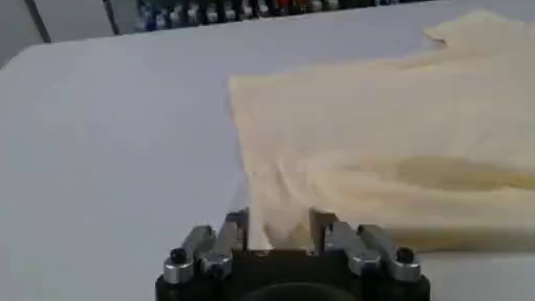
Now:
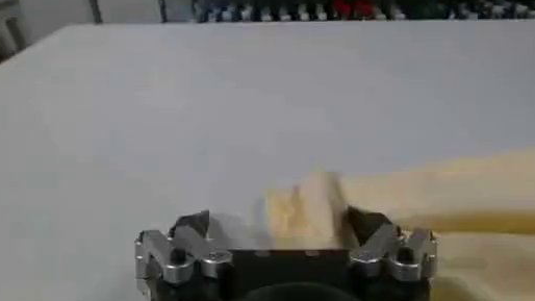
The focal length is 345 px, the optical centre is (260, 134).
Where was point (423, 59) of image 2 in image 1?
[337, 45]
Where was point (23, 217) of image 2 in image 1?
[46, 199]
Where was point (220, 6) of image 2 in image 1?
[166, 7]
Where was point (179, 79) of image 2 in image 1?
[143, 83]
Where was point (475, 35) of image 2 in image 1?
[379, 20]
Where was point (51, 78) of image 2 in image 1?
[31, 95]
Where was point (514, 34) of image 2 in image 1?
[409, 16]
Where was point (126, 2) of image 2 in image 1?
[70, 11]
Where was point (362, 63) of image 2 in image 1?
[291, 52]
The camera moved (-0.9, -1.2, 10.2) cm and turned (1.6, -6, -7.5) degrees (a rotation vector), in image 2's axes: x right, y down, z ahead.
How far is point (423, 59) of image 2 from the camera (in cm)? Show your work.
Match in image 1: (337, 45)
Lens distortion: small
Without the rotation = (337, 45) rotated by (-1.6, 6, 7.5) degrees = (386, 66)
Disparity in x = 386 − 423 = -37 px
Pixels from centre = 386 − 260 = 126 px
Depth = (focal length × move right − pixels from centre × move ahead) ÷ disparity = (345 × (-0.9) − 126 × 10.2) ÷ (-37) = (-310.5 − 1285.2) ÷ (-37) = -1595.7 ÷ (-37) = 43.1 cm
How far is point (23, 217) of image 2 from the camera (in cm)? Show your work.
Match in image 1: (46, 199)
Lens distortion: small
Without the rotation = (46, 199) rotated by (-1.6, 6, 7.5) degrees = (86, 180)
Disparity in x = 86 − 23 = 63 px
Pixels from centre = 86 − 260 = -174 px
Depth = (focal length × move right − pixels from centre × move ahead) ÷ disparity = (345 × (-0.9) − (-174) × 10.2) ÷ 63 = (-310.5 − (-1774.8)) ÷ 63 = 1464.3 ÷ 63 = 23.2 cm
